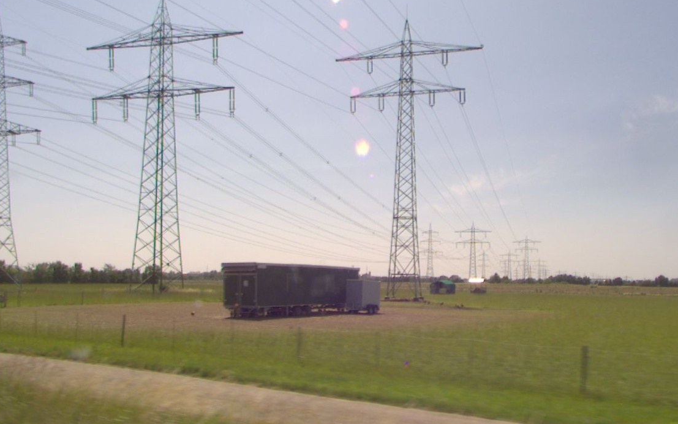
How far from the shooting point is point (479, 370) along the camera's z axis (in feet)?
52.5

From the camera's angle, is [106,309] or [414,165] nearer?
[106,309]

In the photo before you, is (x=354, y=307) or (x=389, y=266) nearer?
(x=354, y=307)

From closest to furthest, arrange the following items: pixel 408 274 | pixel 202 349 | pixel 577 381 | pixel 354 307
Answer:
1. pixel 577 381
2. pixel 202 349
3. pixel 354 307
4. pixel 408 274

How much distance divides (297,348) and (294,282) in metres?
21.8

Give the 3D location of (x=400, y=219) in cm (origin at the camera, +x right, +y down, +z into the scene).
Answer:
(742, 79, 7227)

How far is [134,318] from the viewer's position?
122 ft

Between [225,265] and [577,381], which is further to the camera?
[225,265]

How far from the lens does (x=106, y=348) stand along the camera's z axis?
792 inches

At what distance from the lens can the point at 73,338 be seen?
22929 mm

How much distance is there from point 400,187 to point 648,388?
61320mm

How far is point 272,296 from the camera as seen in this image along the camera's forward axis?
3945 cm

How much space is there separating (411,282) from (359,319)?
34.2m

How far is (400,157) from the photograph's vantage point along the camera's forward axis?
73057 mm

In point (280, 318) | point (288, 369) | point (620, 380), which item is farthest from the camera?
point (280, 318)

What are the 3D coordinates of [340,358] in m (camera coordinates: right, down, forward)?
(0.05, 4.09, 17.25)

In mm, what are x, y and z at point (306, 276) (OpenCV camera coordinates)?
(-2282, 4414, 42552)

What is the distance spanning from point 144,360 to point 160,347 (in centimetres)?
312

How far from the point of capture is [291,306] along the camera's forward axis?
4214cm

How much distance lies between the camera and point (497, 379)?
1392 centimetres

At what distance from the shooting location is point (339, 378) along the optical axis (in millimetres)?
14214

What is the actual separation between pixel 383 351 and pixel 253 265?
808 inches

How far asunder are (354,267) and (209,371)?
33.1 m
